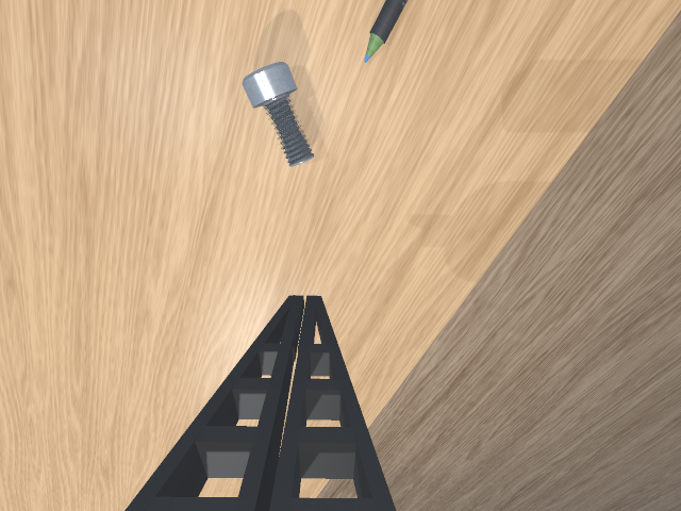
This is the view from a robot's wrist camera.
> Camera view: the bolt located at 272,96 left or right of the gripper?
left
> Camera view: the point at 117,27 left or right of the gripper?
left
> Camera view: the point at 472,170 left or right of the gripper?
right
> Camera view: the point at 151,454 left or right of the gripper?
left
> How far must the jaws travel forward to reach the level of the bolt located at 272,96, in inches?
about 3.1 inches
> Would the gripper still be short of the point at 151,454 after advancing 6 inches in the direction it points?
no
